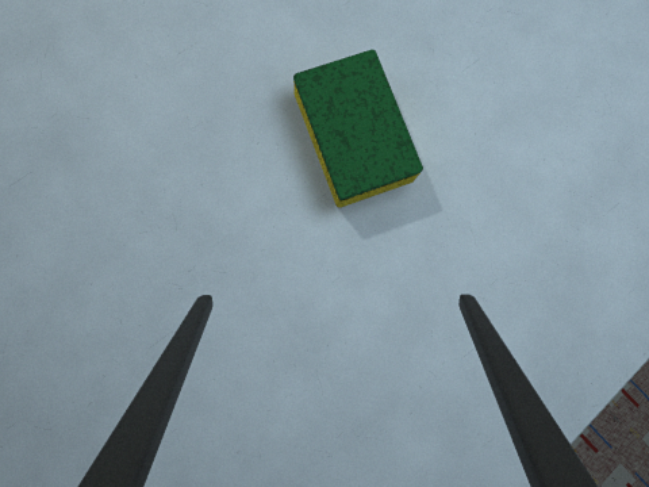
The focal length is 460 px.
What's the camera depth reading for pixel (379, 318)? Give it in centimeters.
About 36.9 cm
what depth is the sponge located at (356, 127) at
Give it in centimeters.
About 35.8 cm
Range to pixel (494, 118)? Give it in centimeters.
About 39.8 cm
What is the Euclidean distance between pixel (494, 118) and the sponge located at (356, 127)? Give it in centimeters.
About 12.9 cm
